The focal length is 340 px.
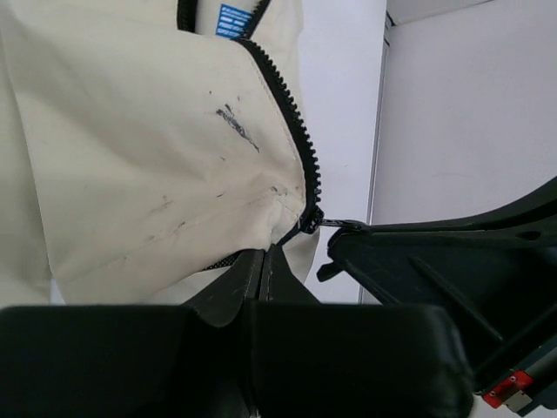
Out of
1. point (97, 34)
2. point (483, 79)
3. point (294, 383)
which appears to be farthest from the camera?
point (483, 79)

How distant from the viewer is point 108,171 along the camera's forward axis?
0.198 meters

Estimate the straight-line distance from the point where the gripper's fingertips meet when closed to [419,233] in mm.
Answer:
70

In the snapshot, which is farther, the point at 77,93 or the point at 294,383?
the point at 77,93

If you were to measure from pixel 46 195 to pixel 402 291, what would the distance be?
7.66 inches

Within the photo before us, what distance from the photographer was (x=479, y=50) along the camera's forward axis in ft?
2.235

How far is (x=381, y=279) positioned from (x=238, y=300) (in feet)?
0.310

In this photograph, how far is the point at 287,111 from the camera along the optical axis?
20.0 centimetres

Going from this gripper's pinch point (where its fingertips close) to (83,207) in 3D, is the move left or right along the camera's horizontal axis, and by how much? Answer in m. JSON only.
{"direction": "left", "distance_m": 0.107}

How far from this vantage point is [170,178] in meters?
0.205

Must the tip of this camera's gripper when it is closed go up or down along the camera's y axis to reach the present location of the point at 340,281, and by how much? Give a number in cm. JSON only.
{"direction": "down", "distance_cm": 11.2}

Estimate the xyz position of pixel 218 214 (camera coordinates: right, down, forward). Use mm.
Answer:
(-36, 3, 202)

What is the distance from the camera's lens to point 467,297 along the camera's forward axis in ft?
0.477

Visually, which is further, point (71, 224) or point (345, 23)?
point (345, 23)

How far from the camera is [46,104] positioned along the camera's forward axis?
185mm

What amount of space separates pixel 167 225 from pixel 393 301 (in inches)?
5.26

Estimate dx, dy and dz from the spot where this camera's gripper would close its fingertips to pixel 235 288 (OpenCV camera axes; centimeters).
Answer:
(-0.6, 0.5, -5.9)

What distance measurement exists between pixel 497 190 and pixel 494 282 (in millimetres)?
589

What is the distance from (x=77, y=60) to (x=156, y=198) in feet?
0.270

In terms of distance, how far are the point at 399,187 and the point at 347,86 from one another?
0.910 feet

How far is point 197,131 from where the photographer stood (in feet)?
0.634

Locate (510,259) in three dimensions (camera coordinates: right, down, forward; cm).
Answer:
(9.7, 2.1, 14.0)

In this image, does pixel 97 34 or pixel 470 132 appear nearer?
pixel 97 34

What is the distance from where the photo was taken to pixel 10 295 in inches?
7.68

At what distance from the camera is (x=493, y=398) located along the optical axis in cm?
14.3

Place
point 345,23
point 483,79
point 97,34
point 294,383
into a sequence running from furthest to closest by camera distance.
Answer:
point 483,79, point 345,23, point 97,34, point 294,383

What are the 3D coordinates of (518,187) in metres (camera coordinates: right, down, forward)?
(0.437, -0.039, 0.612)
